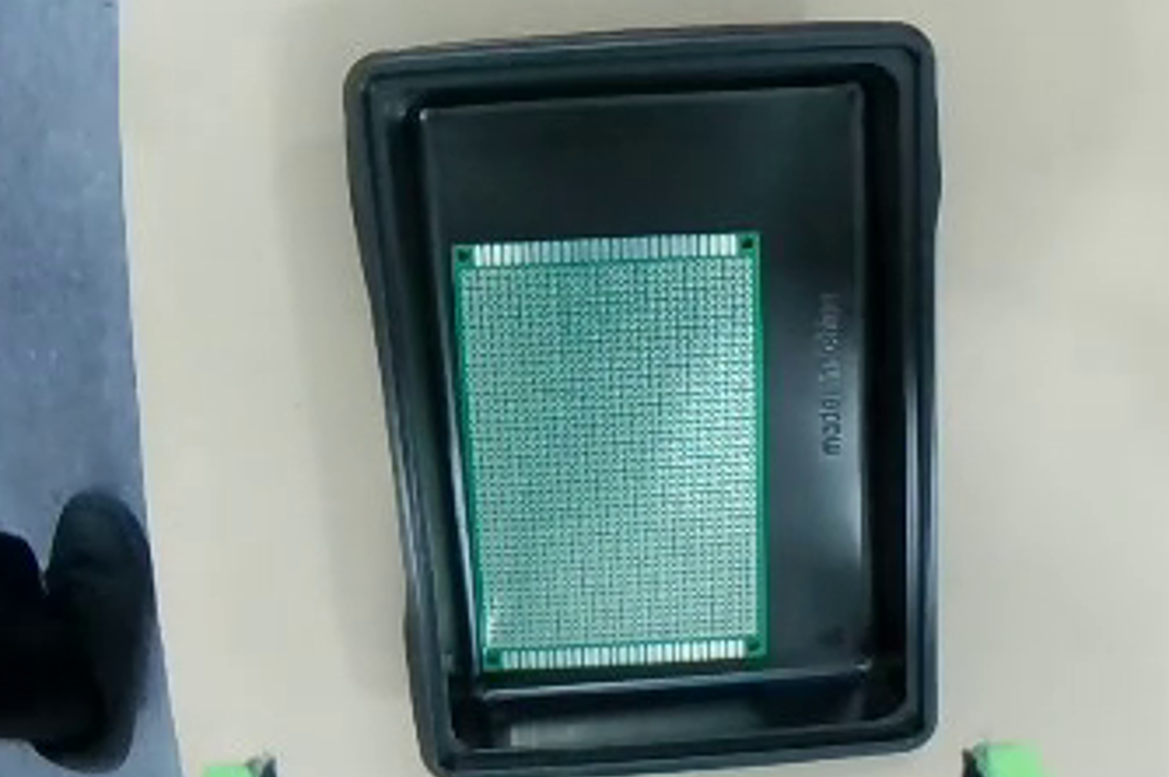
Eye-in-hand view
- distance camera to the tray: 0.309 m
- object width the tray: 0.131 m
